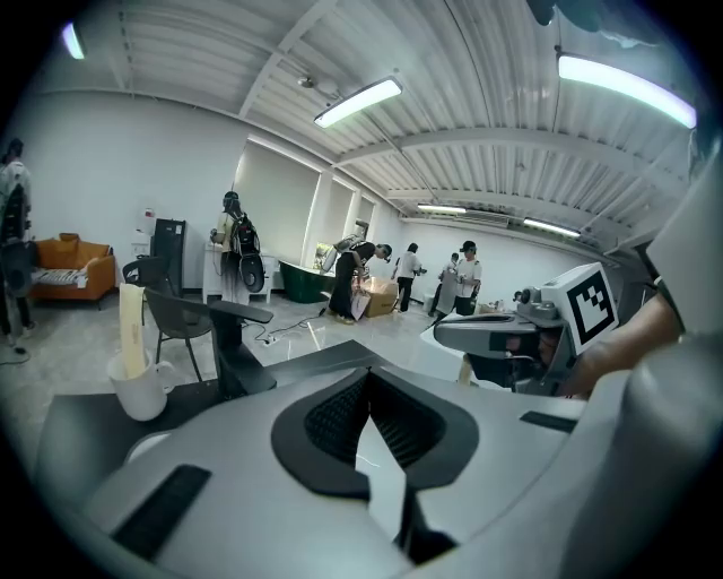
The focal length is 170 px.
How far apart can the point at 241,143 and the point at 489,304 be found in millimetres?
6047

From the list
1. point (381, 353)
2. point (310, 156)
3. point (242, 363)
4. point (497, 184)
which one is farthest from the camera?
point (310, 156)

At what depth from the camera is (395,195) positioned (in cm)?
399.5

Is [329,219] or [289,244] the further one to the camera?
[329,219]

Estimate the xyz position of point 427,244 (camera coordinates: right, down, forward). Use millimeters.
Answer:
(1936, -1177, 4856)

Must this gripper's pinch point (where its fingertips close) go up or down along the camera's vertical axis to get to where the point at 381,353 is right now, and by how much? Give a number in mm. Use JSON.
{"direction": "down", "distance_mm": 778}

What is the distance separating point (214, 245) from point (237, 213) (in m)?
0.560

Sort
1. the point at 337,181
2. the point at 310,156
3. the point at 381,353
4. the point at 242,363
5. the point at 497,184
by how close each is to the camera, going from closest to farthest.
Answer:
1. the point at 242,363
2. the point at 381,353
3. the point at 497,184
4. the point at 310,156
5. the point at 337,181

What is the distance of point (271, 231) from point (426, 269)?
415.0 centimetres

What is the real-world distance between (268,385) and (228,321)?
11.4 cm

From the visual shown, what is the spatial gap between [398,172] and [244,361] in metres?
3.877

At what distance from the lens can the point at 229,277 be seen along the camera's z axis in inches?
67.94

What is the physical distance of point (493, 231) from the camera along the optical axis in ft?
11.526

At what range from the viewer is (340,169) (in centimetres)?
309.9

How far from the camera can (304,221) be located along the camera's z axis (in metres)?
3.211

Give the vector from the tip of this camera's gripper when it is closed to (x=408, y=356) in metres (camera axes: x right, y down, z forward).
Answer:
(0.561, 0.855, 1.889)

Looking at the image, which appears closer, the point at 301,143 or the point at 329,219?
the point at 301,143

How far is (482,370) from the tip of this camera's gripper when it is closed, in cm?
15.8

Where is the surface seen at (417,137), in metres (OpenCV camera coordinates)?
(0.748, -2.011, 1.851)

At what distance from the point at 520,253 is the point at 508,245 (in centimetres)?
34.3

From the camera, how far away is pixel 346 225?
3.987m

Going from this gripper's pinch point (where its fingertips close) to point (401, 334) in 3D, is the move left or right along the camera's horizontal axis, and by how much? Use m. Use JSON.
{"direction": "right", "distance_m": 0.610}

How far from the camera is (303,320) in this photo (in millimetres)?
2270

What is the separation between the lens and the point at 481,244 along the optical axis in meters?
3.883

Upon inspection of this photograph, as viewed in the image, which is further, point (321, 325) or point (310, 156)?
point (310, 156)

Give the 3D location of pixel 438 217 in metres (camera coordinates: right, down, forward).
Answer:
(2.189, -1.914, 4.498)

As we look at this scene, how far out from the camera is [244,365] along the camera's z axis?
211 millimetres
